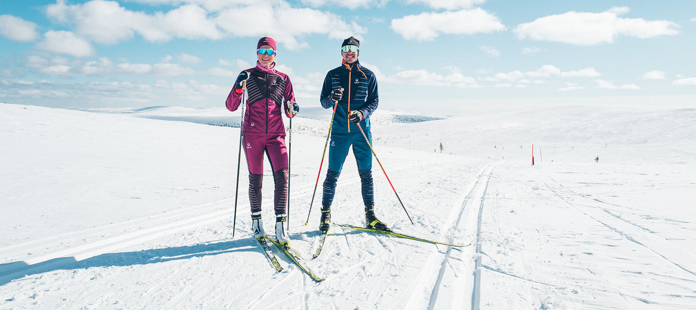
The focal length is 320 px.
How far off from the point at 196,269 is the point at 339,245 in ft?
4.69

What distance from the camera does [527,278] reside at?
8.49 feet

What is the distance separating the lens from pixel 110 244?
347 centimetres

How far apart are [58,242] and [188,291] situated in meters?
2.14

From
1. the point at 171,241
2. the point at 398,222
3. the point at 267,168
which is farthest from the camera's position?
the point at 267,168

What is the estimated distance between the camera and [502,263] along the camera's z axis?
2.90 meters

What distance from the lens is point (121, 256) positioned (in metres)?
3.14

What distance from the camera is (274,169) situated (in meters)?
3.83

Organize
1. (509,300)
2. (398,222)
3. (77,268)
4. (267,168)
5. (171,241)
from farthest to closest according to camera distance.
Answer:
(267,168), (398,222), (171,241), (77,268), (509,300)

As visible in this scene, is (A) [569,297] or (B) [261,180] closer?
(A) [569,297]

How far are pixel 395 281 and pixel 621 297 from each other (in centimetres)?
159

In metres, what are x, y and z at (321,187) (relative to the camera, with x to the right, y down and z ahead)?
(-0.60, 0.73, 7.25)

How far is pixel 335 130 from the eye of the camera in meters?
4.22

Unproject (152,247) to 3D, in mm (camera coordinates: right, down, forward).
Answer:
(-2098, 998, 3400)

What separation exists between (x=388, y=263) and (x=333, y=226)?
138 centimetres

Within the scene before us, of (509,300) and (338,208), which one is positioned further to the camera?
(338,208)

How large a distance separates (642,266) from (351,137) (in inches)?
123

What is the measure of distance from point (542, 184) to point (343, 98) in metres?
5.83

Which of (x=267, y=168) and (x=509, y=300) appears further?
(x=267, y=168)

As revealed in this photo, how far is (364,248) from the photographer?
3396 mm

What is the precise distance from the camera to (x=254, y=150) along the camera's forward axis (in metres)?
3.75

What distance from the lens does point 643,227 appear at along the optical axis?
3803mm

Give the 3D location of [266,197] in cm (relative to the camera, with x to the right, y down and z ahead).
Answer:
(-153, 80, 593)
